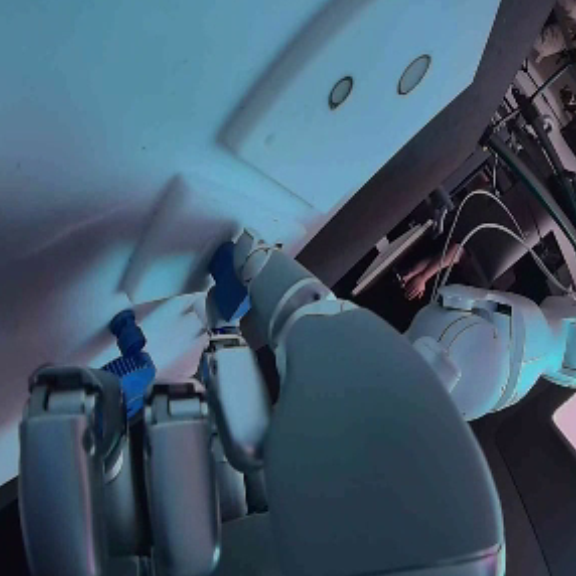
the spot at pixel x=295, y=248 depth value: 0.218m
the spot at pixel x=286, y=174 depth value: 0.117m
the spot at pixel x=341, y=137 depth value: 0.124m
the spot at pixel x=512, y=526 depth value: 1.064m
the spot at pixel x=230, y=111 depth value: 0.081m
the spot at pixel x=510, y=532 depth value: 1.043m
